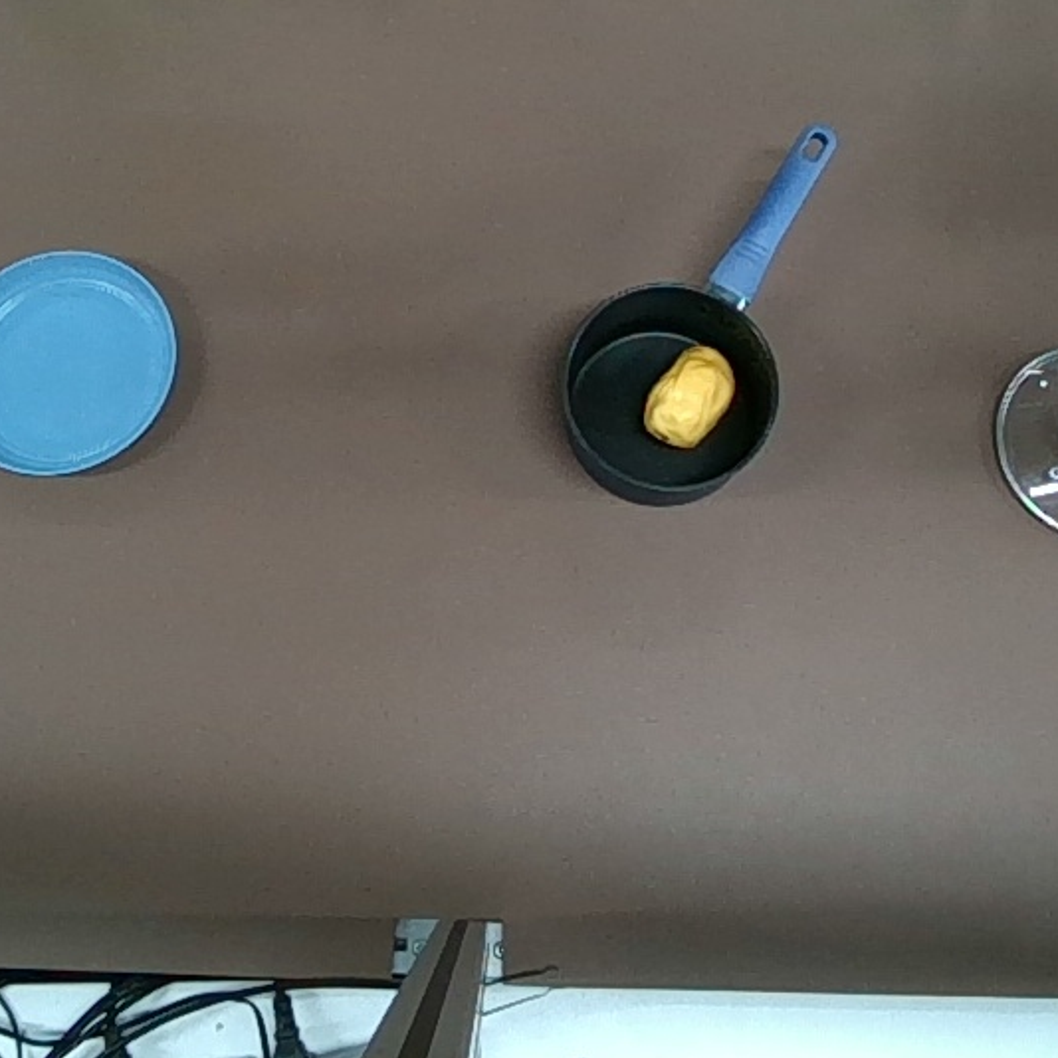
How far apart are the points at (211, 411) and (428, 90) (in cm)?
35.8
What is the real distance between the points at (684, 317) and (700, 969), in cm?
50.7
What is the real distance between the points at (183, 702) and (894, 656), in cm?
56.6
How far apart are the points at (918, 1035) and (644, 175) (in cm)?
71.8
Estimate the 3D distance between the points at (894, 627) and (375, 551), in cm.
42.2
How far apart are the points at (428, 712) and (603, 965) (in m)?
0.22
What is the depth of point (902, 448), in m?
1.08
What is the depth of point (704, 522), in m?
1.07
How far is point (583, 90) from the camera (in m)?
1.19
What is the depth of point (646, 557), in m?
1.06
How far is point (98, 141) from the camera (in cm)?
117.9
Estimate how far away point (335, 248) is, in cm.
114.5
